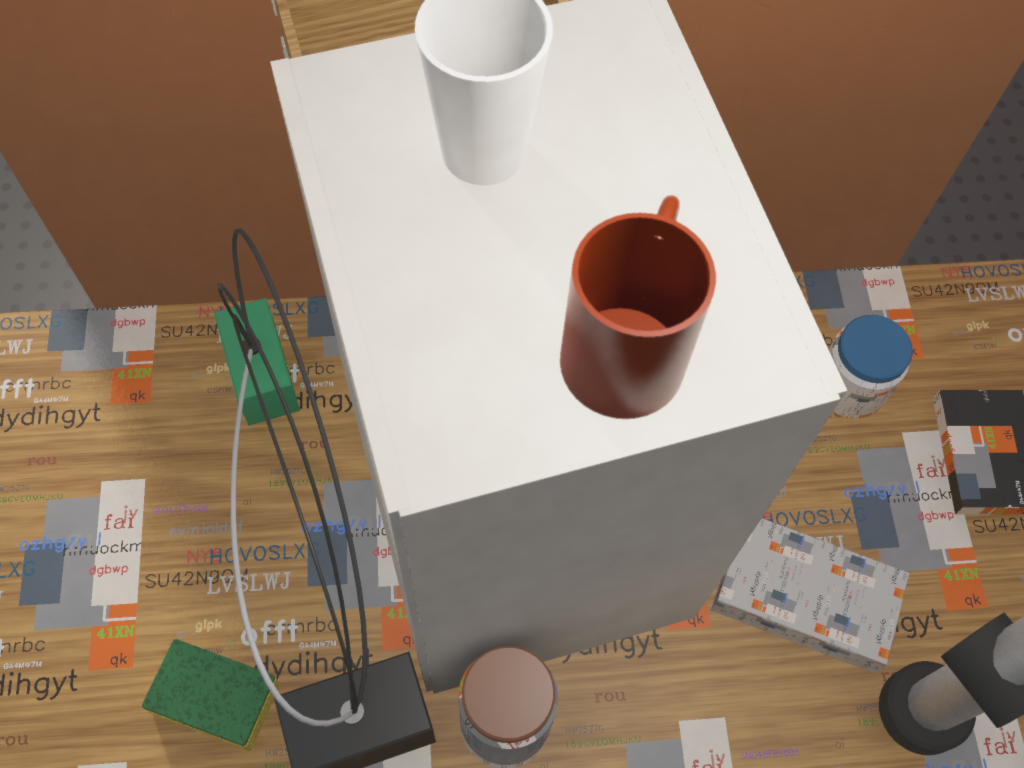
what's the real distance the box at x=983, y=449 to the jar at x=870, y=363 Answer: 15.8 cm
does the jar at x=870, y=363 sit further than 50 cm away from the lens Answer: Yes
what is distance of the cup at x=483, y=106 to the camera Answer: 62.6 cm
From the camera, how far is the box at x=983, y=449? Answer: 114.9 cm
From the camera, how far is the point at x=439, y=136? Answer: 68.4 cm
